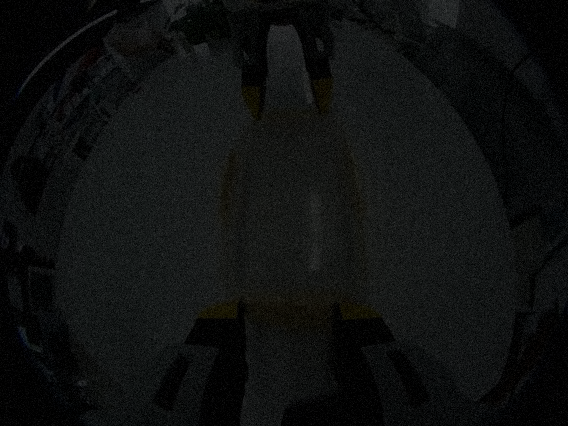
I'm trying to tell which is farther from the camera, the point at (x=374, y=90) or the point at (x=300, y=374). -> The point at (x=374, y=90).
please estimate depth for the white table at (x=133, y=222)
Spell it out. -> Twenty-one centimetres.
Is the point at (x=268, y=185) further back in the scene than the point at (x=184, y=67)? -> Nope.
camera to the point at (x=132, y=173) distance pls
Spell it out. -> Twenty-five centimetres.
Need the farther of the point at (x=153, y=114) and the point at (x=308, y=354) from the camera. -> The point at (x=153, y=114).
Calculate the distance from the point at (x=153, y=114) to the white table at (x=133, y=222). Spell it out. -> Thirty-one centimetres.
